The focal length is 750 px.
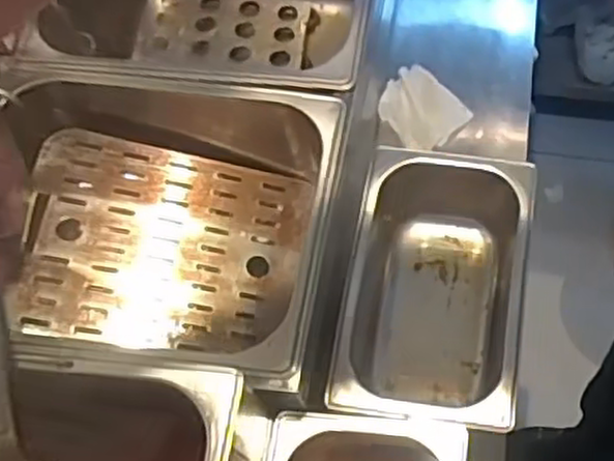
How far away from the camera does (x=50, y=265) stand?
73.0 centimetres

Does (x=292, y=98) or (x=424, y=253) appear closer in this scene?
(x=292, y=98)

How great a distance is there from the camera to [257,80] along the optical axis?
72.1 cm

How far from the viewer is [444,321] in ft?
2.451

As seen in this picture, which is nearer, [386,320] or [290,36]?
[386,320]

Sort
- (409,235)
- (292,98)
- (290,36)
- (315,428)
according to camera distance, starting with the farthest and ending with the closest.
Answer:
1. (290,36)
2. (409,235)
3. (292,98)
4. (315,428)

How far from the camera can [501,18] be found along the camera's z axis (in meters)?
1.467

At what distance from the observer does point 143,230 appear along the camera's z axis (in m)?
0.754

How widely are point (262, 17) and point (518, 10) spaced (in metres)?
0.743

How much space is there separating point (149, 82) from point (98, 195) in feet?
0.391

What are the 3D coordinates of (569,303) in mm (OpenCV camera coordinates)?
(600, 164, 1626)

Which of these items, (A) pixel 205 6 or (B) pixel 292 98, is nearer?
(B) pixel 292 98

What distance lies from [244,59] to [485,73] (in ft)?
2.629

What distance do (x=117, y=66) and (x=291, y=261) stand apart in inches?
9.43

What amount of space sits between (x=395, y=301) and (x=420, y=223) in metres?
0.090

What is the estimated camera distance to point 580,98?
1615mm

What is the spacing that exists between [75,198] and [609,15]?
1258 millimetres

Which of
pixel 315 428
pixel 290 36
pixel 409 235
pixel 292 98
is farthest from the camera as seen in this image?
pixel 290 36

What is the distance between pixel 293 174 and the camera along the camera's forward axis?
0.797 metres

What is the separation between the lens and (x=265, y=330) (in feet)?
2.404

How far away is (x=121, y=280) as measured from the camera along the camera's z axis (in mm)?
732

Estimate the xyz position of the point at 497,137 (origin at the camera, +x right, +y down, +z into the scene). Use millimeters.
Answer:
(427, -209, 1640)

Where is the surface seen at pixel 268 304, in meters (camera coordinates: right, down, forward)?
(-0.035, 0.073, 0.745)
